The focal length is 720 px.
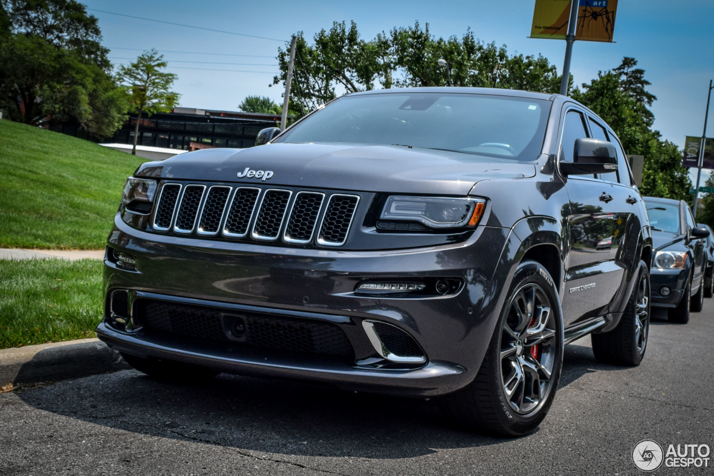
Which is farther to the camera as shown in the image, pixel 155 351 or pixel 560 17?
pixel 560 17

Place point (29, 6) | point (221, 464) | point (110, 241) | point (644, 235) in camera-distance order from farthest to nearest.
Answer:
point (29, 6) > point (644, 235) > point (110, 241) > point (221, 464)

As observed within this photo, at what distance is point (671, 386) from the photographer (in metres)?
5.24

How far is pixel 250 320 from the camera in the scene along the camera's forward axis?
3.12m

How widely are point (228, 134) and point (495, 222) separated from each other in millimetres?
76000

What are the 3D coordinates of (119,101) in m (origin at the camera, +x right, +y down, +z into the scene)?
(-18.82, -10.83, 56.91)

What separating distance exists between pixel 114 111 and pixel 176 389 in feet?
197

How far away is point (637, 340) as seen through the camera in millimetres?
5805

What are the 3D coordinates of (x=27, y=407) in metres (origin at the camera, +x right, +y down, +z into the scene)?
(-1.59, 0.82, 3.47)

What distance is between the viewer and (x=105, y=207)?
51.9ft

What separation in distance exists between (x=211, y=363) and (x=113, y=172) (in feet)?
86.2

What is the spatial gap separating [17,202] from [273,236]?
1186 centimetres

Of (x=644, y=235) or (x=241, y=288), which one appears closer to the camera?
(x=241, y=288)

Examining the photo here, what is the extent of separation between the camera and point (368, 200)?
10.1 ft

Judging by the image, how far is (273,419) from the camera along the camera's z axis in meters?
3.52

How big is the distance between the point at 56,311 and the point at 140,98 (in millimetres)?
51163

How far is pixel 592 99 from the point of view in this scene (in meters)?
41.0

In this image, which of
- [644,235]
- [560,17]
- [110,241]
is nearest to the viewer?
[110,241]

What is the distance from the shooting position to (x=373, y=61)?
41844mm

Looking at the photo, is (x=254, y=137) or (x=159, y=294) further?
(x=254, y=137)

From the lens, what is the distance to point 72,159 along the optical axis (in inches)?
1085

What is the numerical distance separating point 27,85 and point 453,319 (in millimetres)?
62754

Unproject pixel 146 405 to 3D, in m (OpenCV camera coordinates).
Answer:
(-1.07, 0.85, 3.65)
